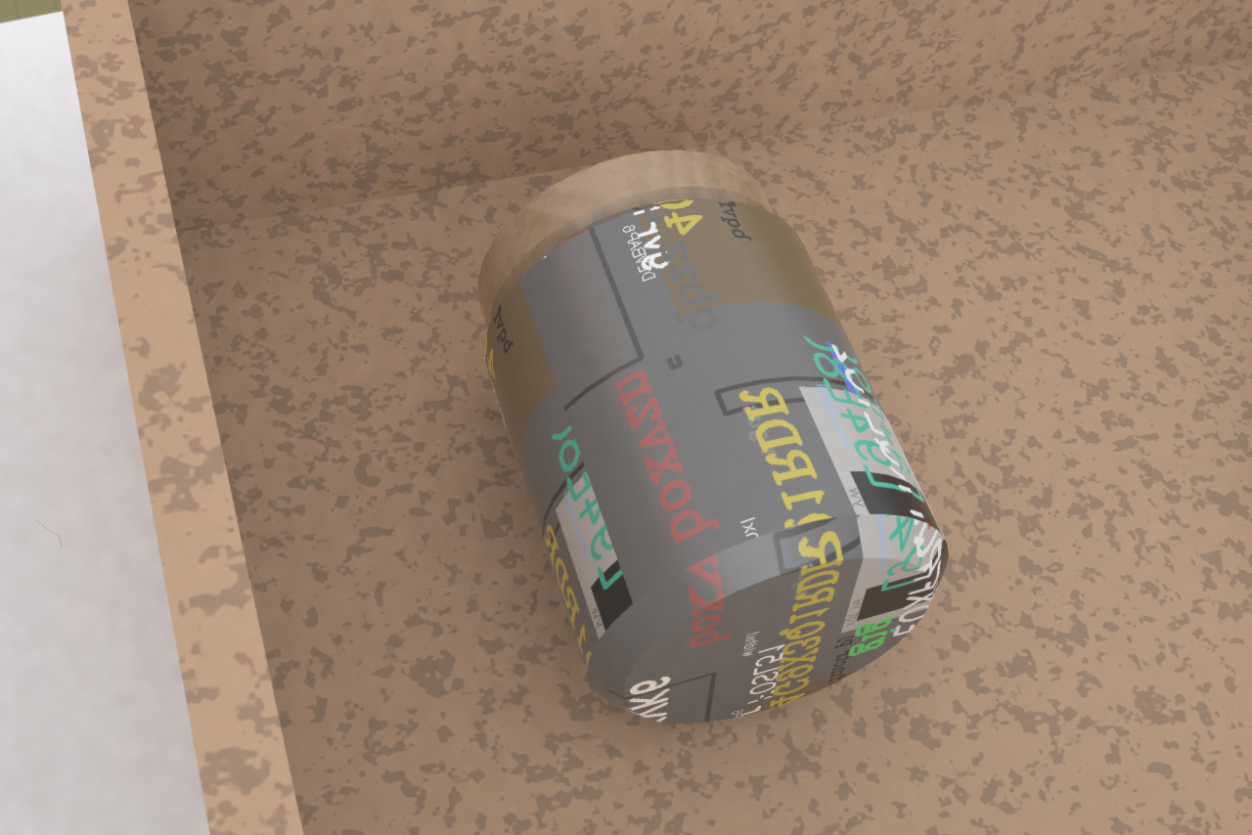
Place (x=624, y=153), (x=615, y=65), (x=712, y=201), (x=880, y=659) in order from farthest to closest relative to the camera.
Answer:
(x=624, y=153) > (x=615, y=65) > (x=880, y=659) > (x=712, y=201)

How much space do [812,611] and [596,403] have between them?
0.060 meters

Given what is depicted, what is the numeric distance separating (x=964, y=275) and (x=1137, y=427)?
0.063 metres

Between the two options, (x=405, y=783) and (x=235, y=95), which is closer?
(x=405, y=783)

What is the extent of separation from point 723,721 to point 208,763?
161 mm

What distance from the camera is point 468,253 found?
43.2cm

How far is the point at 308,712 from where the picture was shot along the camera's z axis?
0.354m

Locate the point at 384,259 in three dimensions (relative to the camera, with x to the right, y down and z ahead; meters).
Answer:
(-0.064, -0.042, 0.428)

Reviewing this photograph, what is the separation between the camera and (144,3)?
363mm

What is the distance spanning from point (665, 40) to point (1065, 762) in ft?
0.680

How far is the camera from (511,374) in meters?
0.349

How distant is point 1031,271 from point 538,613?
6.93 inches

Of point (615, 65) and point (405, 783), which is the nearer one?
point (405, 783)

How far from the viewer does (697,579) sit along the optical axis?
0.302 m

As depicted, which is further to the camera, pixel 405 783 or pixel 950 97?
pixel 950 97

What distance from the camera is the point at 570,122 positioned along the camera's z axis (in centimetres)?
43.9

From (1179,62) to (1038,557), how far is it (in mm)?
192

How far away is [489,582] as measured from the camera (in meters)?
0.377

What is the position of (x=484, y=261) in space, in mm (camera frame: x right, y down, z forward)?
(-32, -36, 368)

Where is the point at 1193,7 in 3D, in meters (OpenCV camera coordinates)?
(0.169, -0.122, 0.481)

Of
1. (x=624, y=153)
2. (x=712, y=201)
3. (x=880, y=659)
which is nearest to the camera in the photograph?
(x=712, y=201)

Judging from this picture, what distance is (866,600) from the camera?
325 mm

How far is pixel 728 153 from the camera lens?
0.463 metres
